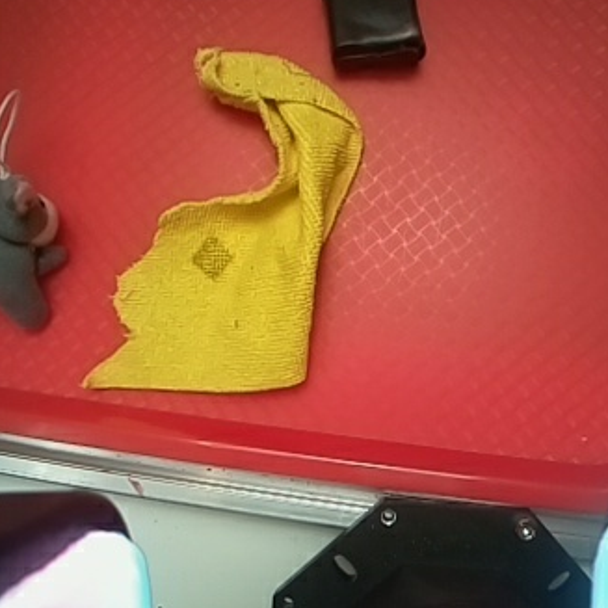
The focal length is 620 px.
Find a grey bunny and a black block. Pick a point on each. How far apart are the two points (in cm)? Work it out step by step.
Grey bunny: at (0, 237), depth ≈ 26.3 cm
Black block: at (370, 13), depth ≈ 27.7 cm
Gap in the image plane ≈ 19.2 cm
Depth gap = 27.7 - 26.3 = 1.4 cm
Distance = sqrt(gap in the image plane^2 + depth gap^2) = sqrt(19.2^2 + 1.4^2) = 19.3 cm
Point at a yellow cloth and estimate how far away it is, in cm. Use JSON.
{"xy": [240, 253], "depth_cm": 27.0}
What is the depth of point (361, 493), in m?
0.263
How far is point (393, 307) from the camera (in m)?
0.276
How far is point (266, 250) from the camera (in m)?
0.268
